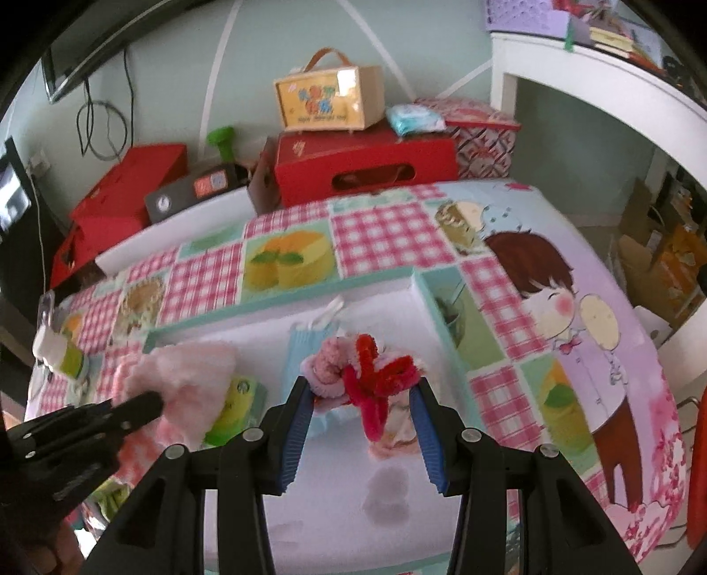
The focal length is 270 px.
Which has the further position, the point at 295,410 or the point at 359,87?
the point at 359,87

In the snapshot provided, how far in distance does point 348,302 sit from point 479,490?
0.217 meters

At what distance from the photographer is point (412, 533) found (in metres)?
0.139

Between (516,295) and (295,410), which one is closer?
(295,410)

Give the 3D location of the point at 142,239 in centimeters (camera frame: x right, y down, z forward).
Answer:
(-40.7, -13.6, 37.9)

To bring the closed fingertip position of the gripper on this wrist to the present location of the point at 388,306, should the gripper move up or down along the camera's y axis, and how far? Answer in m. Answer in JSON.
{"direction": "up", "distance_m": 0.042}

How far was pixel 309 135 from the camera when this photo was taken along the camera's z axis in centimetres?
48.3

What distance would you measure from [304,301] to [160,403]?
0.155m

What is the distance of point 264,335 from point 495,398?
21.3cm

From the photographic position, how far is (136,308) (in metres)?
0.302

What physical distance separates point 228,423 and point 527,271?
1.058 feet

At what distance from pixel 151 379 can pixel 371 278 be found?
0.199 m

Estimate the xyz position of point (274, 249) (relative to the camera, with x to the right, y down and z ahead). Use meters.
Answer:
(-0.105, -0.078, 0.323)

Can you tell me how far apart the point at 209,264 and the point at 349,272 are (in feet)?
0.649

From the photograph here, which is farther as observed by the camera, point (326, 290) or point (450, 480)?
point (326, 290)

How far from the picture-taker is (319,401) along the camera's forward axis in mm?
112

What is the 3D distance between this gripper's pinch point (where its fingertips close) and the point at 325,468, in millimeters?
93

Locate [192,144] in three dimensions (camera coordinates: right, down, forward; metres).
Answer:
(-0.435, -0.439, 0.515)

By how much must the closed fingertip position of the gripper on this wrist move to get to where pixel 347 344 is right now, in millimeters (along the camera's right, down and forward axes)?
(-6, -22, -8)

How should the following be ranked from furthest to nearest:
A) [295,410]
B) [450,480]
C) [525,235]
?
1. [525,235]
2. [295,410]
3. [450,480]

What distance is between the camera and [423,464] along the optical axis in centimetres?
16.9

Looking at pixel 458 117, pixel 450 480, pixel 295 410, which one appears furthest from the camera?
pixel 458 117

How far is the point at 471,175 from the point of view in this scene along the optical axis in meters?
0.529

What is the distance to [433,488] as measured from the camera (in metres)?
0.157

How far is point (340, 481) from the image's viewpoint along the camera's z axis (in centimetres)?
16.8

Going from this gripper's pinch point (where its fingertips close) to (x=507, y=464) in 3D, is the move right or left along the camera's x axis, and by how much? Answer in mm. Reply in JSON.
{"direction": "right", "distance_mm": 44}

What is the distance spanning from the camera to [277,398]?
0.211 metres
